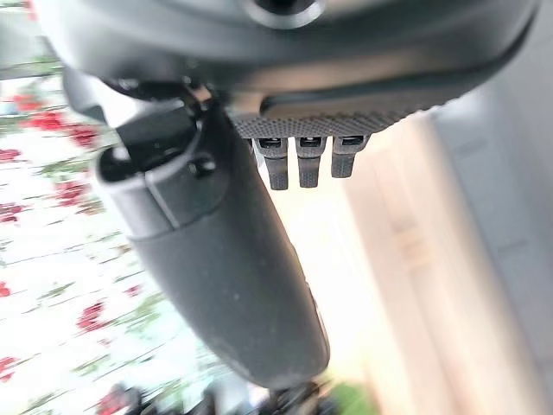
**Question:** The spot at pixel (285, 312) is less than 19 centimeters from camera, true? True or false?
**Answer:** True

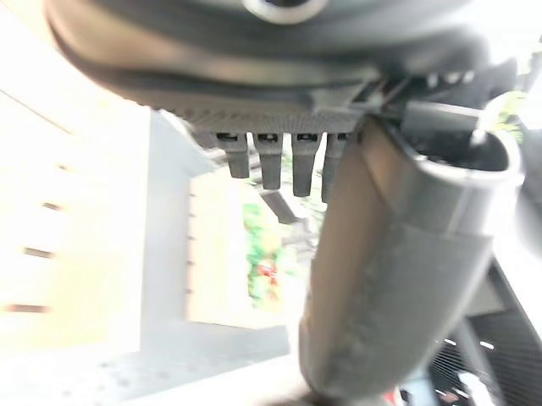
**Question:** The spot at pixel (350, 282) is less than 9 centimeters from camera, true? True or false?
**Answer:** True

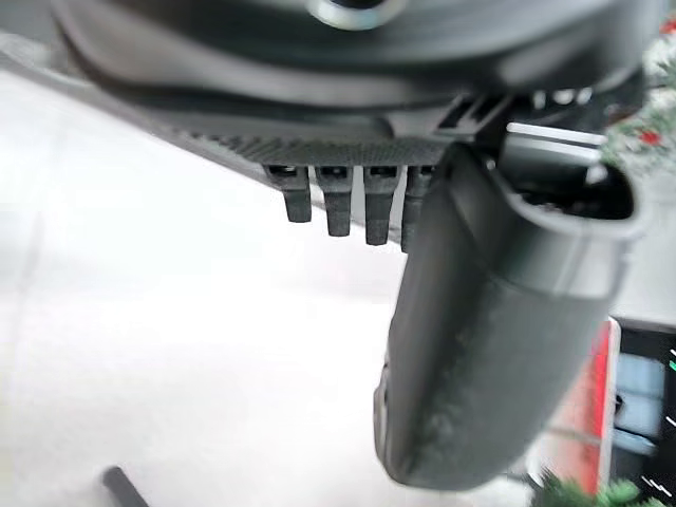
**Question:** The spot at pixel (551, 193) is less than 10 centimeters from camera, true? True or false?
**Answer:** True

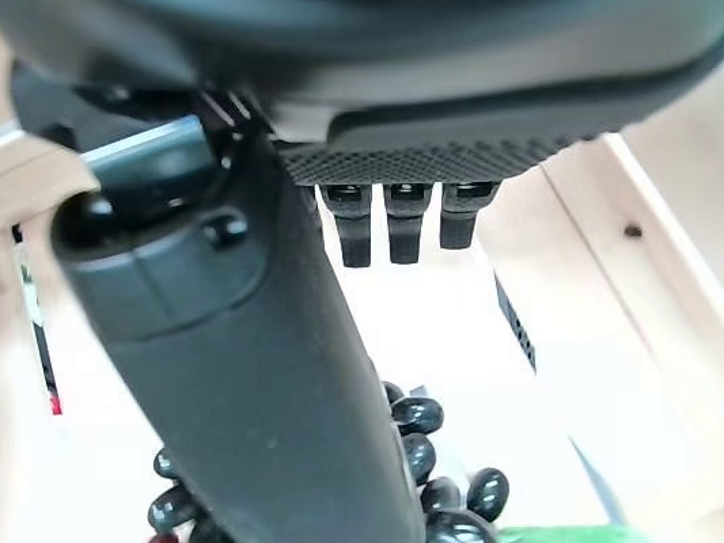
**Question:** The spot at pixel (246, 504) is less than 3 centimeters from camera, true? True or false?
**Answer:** False

